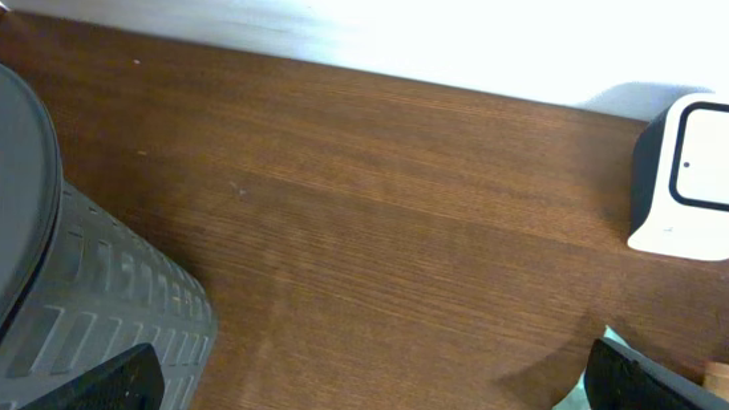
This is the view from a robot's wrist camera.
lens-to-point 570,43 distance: 38.3 centimetres
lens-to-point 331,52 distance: 48.9 centimetres
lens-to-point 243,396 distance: 38.1 centimetres
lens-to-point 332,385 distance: 37.8 centimetres
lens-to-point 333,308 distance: 40.2 centimetres
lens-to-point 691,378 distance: 35.3 centimetres
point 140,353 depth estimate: 8.8 centimetres
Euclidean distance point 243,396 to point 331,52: 36.5 centimetres
